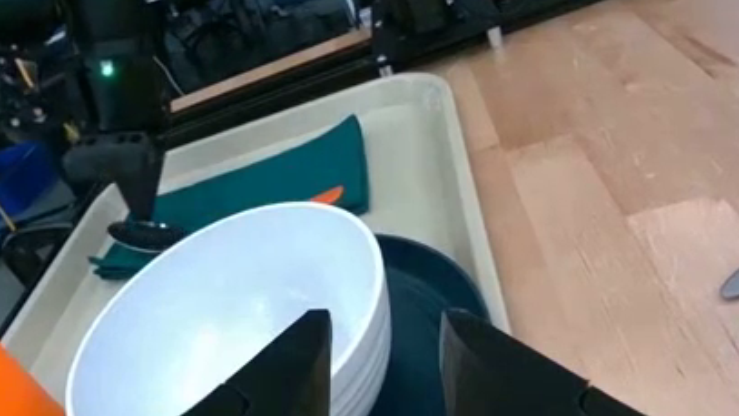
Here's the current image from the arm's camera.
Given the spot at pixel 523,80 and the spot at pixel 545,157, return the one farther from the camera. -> The spot at pixel 523,80.
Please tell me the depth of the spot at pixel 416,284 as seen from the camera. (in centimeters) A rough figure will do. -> 31cm.
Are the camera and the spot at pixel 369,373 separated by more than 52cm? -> No.
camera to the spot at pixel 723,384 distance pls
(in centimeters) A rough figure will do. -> 24cm.
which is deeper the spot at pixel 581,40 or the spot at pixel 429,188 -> The spot at pixel 581,40.
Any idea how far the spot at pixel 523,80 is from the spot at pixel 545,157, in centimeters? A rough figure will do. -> 12cm.
